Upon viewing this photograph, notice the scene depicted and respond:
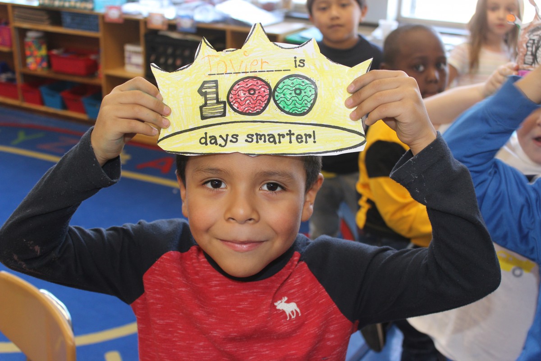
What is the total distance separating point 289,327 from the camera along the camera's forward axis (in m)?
0.95

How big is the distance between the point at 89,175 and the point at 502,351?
1111 millimetres

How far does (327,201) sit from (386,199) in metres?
0.68

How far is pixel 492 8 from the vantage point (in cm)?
248

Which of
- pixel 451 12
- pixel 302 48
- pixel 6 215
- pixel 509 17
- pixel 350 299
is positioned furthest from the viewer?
pixel 451 12

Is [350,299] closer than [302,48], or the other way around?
[302,48]

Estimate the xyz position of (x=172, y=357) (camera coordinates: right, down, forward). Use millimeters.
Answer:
(-188, 339, 965)

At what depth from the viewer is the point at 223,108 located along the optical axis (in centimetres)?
81

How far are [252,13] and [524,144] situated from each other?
2.85 m

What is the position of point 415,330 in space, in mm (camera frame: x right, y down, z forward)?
(505, 524, 1749)

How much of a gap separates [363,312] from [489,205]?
367mm

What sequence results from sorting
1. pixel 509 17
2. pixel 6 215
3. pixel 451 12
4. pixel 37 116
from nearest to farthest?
pixel 509 17 < pixel 6 215 < pixel 451 12 < pixel 37 116

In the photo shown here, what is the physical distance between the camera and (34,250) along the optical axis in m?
0.89

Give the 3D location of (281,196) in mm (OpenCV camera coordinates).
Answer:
(19, 27, 882)

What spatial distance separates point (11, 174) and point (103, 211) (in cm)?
86

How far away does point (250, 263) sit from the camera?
0.88 metres

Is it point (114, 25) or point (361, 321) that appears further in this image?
point (114, 25)

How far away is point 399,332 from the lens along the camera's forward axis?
214cm

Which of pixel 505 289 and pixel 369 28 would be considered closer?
pixel 505 289

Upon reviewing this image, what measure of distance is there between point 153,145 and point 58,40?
1.65 metres

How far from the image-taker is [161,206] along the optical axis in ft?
9.82

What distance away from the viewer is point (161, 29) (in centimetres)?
386

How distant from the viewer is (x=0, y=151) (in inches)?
145
